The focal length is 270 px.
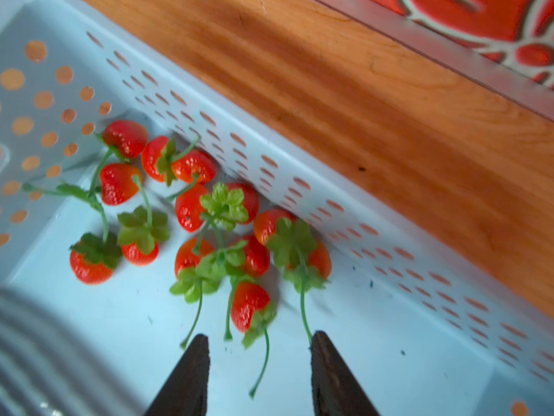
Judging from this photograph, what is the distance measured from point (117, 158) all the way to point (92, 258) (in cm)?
5.8

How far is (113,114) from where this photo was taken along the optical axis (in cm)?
16.2

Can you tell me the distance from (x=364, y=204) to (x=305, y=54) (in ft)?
0.475

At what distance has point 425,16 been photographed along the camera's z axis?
8.55 inches

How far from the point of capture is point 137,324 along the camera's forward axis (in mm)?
161

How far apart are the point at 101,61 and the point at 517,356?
236 mm

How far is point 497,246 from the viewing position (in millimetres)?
181

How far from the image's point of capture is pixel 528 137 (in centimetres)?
19.5

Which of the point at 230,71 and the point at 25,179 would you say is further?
the point at 230,71

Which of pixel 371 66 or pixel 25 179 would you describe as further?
pixel 371 66

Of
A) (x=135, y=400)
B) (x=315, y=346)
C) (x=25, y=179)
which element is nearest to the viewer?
(x=315, y=346)

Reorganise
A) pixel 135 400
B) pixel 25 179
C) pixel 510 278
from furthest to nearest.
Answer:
pixel 510 278 > pixel 135 400 > pixel 25 179

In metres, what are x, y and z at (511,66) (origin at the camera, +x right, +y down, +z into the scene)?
(0.187, -0.106, 0.220)

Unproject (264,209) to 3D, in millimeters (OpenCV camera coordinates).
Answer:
(-9, 0, 169)

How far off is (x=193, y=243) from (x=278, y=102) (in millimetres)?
108

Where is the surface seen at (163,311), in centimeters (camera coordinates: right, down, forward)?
(-7.0, 5.9, 16.2)

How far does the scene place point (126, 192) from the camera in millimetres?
157

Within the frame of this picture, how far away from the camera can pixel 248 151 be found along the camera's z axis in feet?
0.379

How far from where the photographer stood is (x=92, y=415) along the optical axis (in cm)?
15.4

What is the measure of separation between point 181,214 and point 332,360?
11.3 centimetres

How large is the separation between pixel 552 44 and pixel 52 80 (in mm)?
318

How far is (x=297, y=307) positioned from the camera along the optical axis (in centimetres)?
16.5

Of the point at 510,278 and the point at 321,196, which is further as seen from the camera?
the point at 510,278
